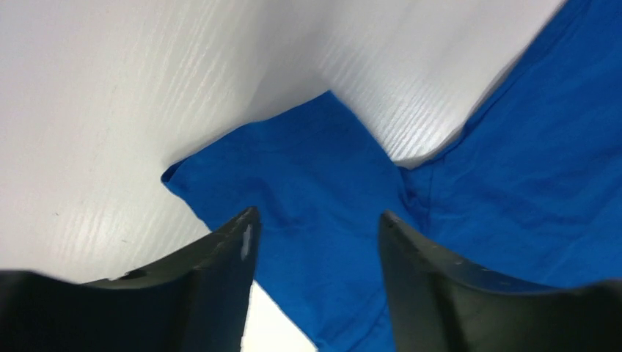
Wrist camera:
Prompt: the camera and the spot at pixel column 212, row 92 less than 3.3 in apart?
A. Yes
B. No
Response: B.

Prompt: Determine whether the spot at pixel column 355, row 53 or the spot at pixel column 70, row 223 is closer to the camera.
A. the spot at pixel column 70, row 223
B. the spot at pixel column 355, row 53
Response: B.

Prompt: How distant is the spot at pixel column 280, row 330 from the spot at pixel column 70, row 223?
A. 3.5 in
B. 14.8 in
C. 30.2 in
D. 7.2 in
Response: D.

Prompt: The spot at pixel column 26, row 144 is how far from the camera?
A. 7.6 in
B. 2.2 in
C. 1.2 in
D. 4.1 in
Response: A.

